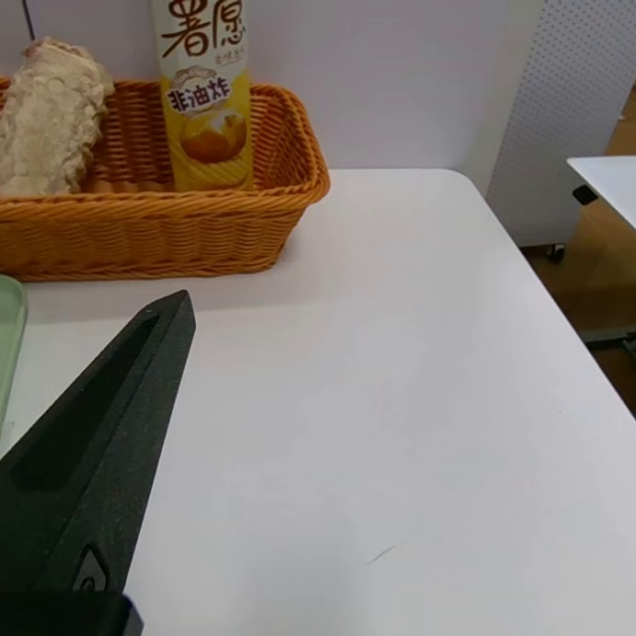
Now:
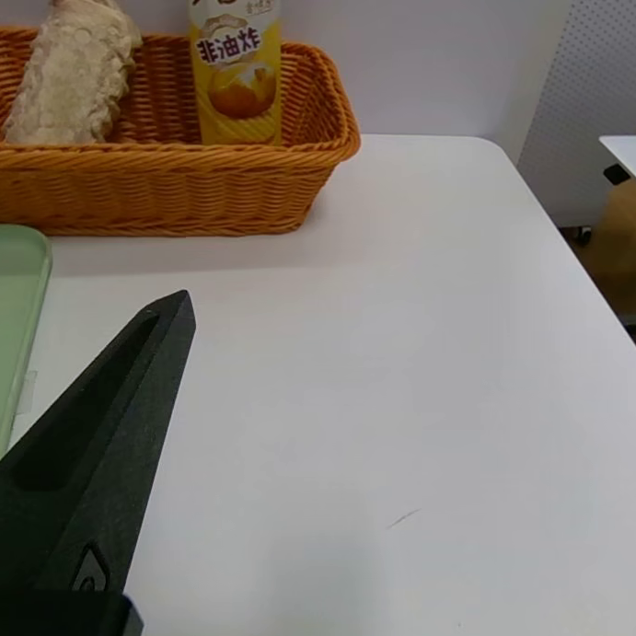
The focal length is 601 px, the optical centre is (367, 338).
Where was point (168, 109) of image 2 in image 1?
[141, 151]
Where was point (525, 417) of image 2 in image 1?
[497, 448]
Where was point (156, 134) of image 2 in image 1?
[130, 176]
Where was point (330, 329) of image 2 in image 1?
[306, 367]
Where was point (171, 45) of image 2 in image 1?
[143, 90]
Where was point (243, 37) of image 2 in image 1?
[213, 86]
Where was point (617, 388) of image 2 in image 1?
[586, 416]
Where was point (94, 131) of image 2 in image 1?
[68, 178]
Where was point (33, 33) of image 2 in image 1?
[6, 82]
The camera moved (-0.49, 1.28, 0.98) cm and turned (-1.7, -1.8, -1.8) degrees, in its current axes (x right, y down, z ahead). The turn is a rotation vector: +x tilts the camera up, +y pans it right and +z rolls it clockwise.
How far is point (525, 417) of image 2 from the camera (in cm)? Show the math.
Match in image 1: (497, 448)
Lens distortion: small
Without the rotation = (497, 448) rotated by (1.7, 1.8, 1.8) degrees = (513, 435)
Disparity in y = 435 − 417 = 18 px
Pixels from centre = 435 − 338 = 97 px
Depth = (focal length × move down − pixels from centre × move ahead) ÷ disparity = (601 × 1.28 − 97 × 0.98) ÷ 18 = (769.28 − 95.06) ÷ 18 = 674.22 ÷ 18 = 37.5 cm
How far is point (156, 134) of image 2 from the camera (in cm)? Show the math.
Match in image 1: (130, 176)
Lens distortion: small
Without the rotation = (130, 176) rotated by (1.7, 1.8, 1.8) degrees = (155, 152)
Disparity in y = 152 − 134 = 18 px
Pixels from centre = 152 − 338 = -186 px
Depth = (focal length × move down − pixels from centre × move ahead) ÷ disparity = (601 × 1.28 − (-186) × 0.98) ÷ 18 = (769.28 − (-182.28)) ÷ 18 = 951.56 ÷ 18 = 52.9 cm
